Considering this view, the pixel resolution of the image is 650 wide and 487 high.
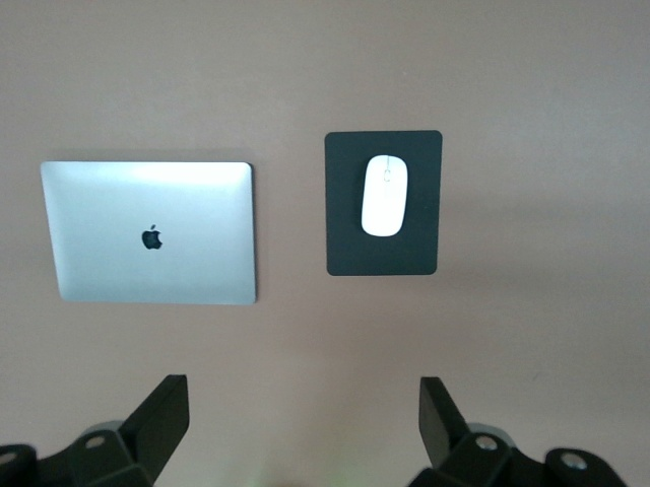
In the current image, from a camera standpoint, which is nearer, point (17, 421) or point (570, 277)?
point (570, 277)

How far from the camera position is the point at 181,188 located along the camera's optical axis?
0.56m

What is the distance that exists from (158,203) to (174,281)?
118 mm

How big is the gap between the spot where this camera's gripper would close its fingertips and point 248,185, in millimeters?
431

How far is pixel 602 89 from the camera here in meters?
0.53

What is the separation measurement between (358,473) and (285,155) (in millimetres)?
545

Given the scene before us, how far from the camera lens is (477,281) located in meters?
0.59

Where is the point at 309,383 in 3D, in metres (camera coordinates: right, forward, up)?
(-0.031, 0.636, -0.219)

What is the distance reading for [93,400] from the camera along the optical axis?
2.134ft

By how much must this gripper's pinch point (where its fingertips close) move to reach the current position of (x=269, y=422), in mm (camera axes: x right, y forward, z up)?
(-87, 490, -230)

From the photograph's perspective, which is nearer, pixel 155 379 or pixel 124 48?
pixel 124 48

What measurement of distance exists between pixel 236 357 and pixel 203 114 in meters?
0.37

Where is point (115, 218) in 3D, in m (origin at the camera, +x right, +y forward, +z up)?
(-0.311, 0.572, 0.043)

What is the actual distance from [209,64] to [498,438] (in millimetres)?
560

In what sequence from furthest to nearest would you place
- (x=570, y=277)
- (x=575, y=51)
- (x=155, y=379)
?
1. (x=155, y=379)
2. (x=570, y=277)
3. (x=575, y=51)

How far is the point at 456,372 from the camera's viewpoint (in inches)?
24.72

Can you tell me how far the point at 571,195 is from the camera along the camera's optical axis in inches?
22.10

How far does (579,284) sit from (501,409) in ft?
0.78

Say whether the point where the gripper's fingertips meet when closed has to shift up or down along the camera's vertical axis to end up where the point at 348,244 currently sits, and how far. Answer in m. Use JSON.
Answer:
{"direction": "up", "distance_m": 0.068}

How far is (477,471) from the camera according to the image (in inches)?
3.63

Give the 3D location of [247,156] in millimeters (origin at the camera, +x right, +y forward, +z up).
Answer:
(-115, 557, 129)

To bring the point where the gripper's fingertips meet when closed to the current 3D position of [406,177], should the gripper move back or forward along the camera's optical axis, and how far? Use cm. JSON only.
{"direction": "forward", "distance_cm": 37.2}

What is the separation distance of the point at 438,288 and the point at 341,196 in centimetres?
20.3

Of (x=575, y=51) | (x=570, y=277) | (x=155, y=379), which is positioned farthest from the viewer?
(x=155, y=379)

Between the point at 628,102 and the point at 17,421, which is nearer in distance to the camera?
the point at 628,102

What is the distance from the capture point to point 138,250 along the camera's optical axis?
1.907 feet

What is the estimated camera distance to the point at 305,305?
0.61 metres
